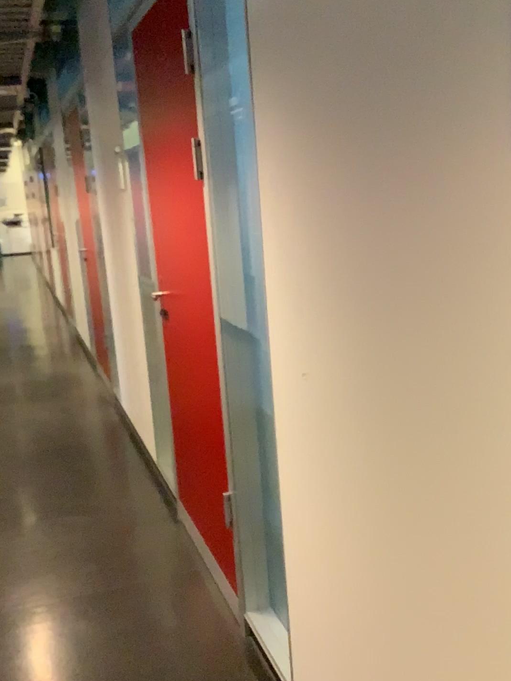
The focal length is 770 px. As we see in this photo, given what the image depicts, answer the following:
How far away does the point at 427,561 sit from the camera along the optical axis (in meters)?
1.28

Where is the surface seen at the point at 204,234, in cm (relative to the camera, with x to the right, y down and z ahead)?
(-17, -35, 256)

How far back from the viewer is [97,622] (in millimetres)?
2693

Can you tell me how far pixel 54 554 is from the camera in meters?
3.22

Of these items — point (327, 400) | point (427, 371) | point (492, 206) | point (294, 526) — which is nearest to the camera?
point (492, 206)

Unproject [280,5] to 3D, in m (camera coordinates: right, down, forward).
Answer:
(0.05, -0.68, 1.57)

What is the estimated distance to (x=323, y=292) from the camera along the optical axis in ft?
5.10

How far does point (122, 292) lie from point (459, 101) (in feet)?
11.0

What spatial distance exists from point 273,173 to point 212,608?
1658mm

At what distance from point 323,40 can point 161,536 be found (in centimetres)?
245

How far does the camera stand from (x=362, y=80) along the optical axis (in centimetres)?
127

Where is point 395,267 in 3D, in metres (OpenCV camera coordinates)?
(0.23, -0.12, 1.26)

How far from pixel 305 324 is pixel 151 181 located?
1.83 metres

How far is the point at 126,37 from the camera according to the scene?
3.25 meters

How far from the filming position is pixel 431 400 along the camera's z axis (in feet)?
3.92

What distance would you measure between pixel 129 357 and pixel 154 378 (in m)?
0.47

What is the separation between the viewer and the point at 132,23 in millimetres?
3120

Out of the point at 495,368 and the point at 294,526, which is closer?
the point at 495,368

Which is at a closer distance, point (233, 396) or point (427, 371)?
point (427, 371)

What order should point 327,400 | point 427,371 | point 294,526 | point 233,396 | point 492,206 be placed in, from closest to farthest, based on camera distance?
point 492,206 → point 427,371 → point 327,400 → point 294,526 → point 233,396

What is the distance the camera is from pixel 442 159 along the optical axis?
3.53 feet

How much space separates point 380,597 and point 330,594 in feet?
0.90
